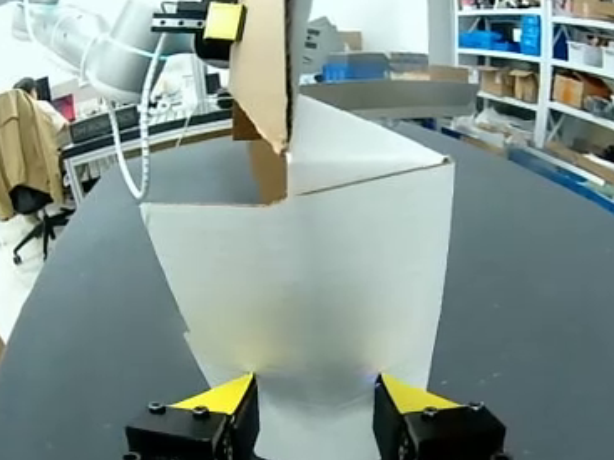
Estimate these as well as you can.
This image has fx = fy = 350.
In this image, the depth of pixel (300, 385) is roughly 0.11 meters.
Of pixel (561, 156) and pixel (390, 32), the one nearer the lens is pixel (561, 156).
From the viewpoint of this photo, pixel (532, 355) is 0.18 meters away.
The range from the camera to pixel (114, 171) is 0.63 meters.
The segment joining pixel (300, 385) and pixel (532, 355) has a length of 0.16 meters.
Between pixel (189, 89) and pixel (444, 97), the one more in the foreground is pixel (189, 89).
